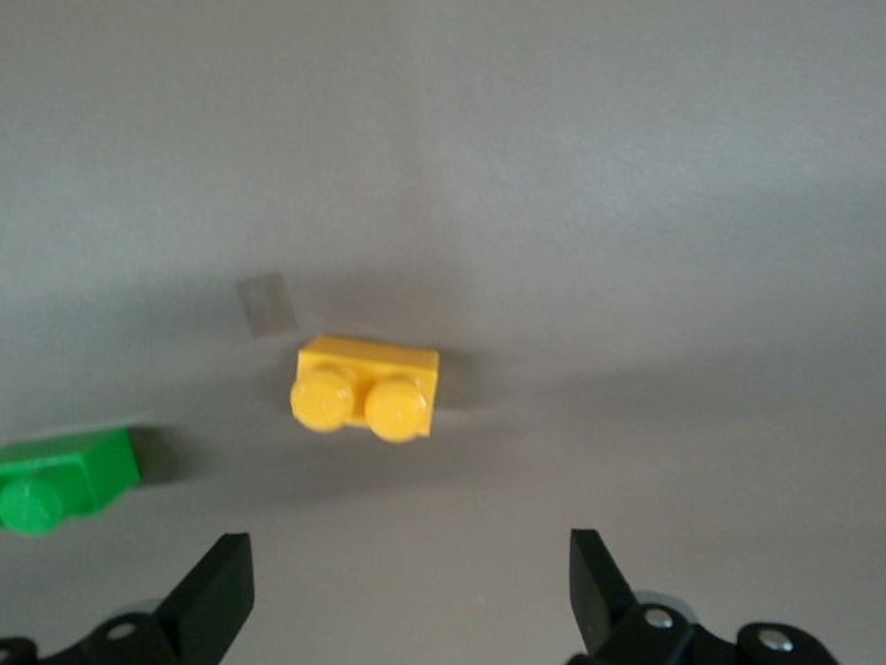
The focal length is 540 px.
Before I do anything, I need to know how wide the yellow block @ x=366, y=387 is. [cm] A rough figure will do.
6
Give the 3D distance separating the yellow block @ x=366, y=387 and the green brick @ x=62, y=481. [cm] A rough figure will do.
14
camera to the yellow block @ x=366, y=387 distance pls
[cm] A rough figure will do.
24
